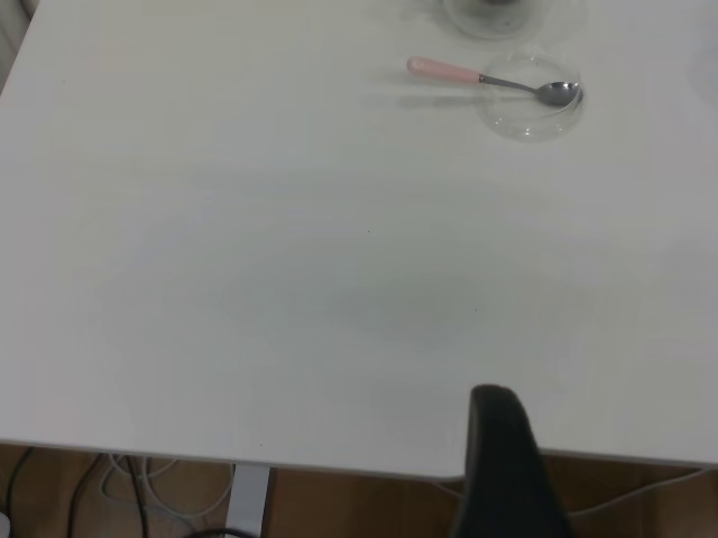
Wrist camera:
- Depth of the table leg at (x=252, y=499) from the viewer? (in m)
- ~1.149 m
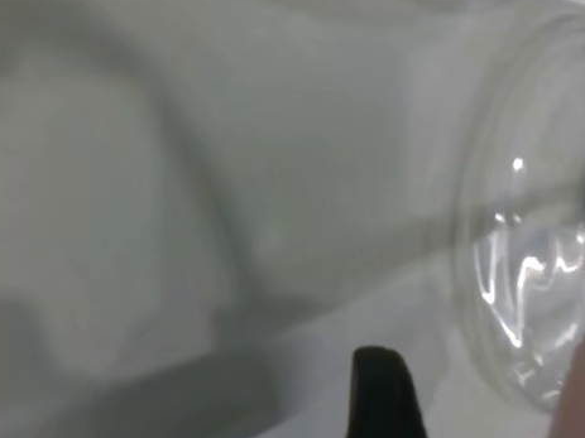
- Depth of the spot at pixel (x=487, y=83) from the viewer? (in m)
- ~0.168 m
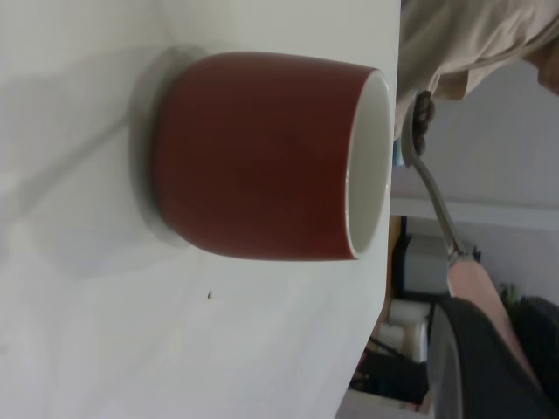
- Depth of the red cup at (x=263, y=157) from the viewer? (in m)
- ~0.196 m
